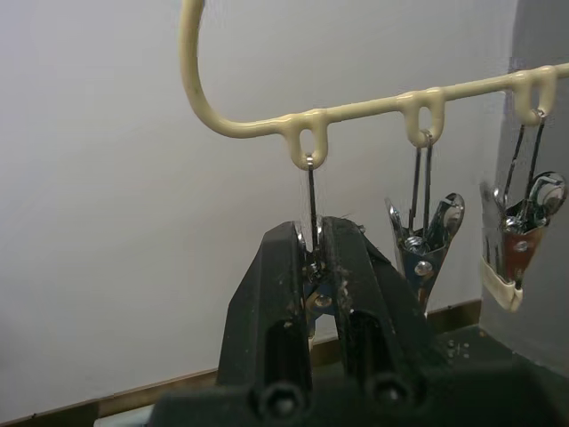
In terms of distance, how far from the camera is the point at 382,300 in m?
0.068

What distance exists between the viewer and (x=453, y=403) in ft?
0.152

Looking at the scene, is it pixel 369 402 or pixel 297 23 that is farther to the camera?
pixel 297 23

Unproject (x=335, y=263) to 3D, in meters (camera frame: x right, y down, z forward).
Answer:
(0.011, 0.011, 0.078)

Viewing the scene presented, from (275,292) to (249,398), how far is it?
2.3 cm

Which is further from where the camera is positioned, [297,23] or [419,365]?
[297,23]

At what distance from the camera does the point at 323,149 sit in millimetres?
103

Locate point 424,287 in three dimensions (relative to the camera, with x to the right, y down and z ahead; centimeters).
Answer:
(4.9, 2.7, 12.4)

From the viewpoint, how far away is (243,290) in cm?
7.6

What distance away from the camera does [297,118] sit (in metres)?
0.103

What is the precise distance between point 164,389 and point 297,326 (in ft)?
3.393

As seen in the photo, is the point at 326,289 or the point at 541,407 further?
the point at 326,289

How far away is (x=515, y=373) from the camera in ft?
0.163

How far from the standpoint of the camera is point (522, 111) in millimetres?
174

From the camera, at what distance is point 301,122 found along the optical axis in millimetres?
103

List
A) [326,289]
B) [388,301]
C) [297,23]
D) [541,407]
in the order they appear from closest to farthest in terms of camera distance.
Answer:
1. [541,407]
2. [388,301]
3. [326,289]
4. [297,23]

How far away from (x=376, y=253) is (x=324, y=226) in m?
0.021

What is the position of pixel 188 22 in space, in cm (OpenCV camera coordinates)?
(-2.6, -5.0, 9.1)

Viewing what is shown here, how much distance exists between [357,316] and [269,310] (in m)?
0.017

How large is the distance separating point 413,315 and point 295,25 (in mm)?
744

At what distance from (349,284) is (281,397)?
2.6 cm

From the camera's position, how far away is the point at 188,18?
0.091 metres

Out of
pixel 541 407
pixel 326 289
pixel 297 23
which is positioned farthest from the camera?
pixel 297 23
